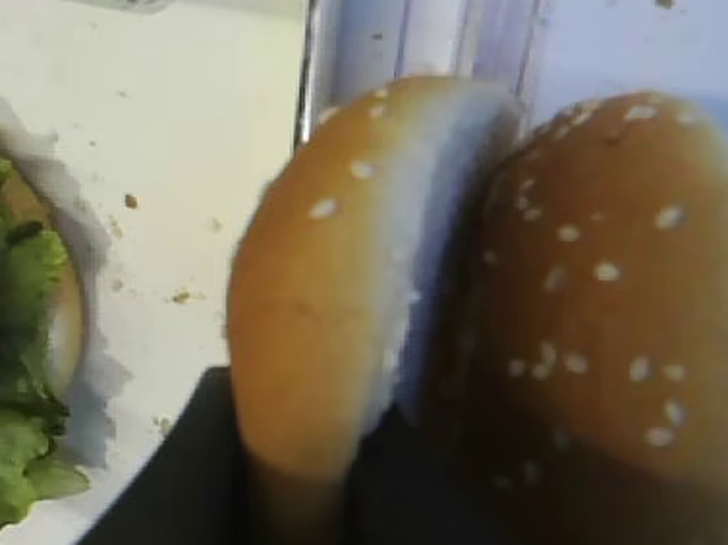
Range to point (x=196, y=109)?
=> 21.1 cm
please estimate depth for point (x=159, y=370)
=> 24.5 cm
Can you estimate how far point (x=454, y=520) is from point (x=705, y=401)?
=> 3.1 cm
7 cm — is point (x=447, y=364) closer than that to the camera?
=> no
